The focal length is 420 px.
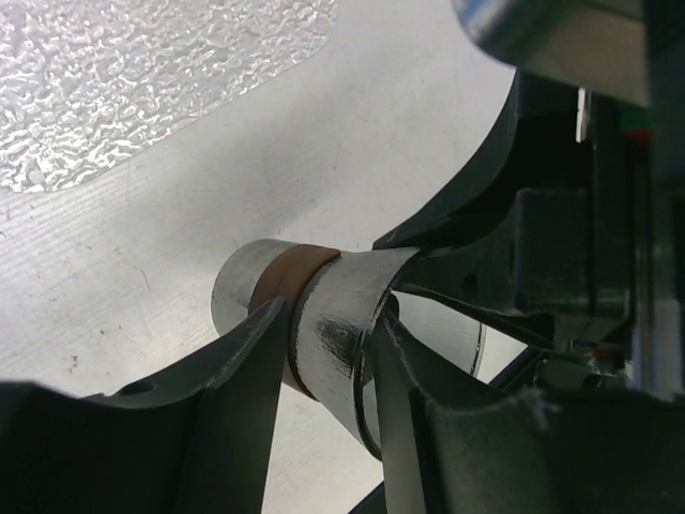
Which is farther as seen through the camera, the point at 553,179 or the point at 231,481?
the point at 553,179

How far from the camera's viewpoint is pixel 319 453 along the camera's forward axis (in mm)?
379

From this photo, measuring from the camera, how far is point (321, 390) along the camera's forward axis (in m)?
0.144

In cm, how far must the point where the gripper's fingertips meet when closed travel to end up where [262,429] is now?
4.9

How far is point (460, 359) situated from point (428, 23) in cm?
31.9

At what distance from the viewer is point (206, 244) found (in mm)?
312

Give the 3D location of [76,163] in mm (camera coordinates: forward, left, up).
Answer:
(268, 170, 63)

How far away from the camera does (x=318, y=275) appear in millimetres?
162

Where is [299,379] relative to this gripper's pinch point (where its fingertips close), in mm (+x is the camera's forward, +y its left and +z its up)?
(12, 11, -28)

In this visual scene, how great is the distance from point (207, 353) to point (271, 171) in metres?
0.250

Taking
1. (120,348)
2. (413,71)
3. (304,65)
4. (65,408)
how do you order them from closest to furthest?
(65,408), (120,348), (304,65), (413,71)

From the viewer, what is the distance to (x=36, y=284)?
267 mm

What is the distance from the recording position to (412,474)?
0.060 m

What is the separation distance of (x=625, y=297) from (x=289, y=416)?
331 mm

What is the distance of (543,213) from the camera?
75mm

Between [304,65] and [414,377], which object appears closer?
[414,377]

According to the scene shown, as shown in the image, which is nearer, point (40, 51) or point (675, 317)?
point (675, 317)

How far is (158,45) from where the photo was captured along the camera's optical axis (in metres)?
0.280

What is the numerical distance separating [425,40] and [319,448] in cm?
37.8

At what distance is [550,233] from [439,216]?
0.064 m

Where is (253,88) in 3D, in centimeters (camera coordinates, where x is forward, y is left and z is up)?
(31.2, 6.5, 12.9)

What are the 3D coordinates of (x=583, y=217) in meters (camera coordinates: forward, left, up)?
(0.072, -0.042, 0.008)

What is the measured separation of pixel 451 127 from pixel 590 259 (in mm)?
358

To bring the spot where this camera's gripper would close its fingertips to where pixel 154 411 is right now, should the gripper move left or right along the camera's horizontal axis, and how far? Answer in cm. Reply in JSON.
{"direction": "left", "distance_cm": 1.7}

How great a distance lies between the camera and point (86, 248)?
0.908 feet

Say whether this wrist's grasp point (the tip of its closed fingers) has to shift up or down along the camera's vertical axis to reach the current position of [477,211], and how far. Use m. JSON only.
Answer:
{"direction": "up", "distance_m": 0.032}

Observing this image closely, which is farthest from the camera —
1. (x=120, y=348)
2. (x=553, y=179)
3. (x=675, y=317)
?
(x=120, y=348)
